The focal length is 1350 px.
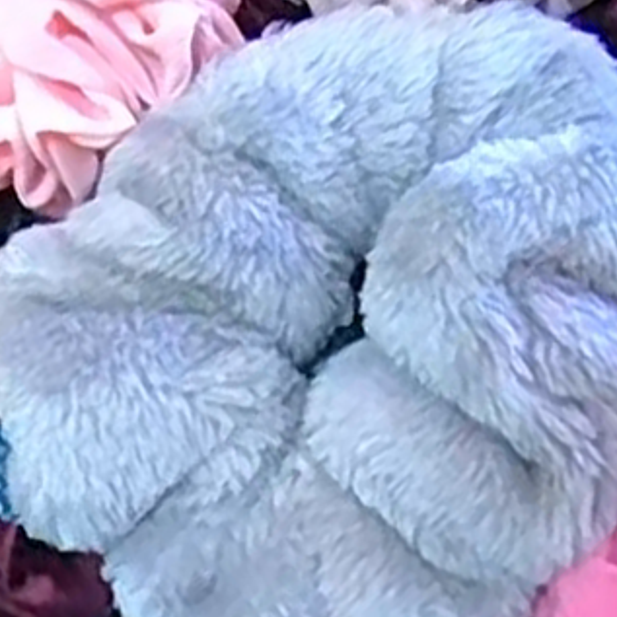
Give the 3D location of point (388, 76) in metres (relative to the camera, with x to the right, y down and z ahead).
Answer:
(0.017, -0.048, 0.276)

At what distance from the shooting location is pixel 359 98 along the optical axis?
10.79 inches

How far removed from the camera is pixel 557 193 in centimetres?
24.8

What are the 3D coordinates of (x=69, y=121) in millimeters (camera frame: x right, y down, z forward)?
(-51, -40, 288)

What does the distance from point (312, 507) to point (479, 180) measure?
0.227 ft

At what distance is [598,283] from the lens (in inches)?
9.79

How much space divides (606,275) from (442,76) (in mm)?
56

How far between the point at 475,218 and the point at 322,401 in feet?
0.160

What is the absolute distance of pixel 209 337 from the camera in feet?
0.866

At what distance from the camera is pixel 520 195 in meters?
0.247

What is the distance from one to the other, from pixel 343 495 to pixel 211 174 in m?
0.068

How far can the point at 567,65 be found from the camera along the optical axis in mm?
276

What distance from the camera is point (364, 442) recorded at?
25.4 cm

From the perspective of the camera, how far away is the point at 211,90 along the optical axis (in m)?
0.283

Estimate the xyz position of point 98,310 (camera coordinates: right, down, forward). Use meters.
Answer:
(-0.041, 0.000, 0.263)

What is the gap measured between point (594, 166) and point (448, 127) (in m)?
0.034

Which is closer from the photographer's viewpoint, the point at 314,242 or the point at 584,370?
the point at 584,370

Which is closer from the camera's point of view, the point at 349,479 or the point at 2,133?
the point at 349,479

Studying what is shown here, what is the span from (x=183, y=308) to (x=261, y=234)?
21mm

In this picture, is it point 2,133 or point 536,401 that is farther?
point 2,133

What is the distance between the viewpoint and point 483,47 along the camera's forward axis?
276 mm
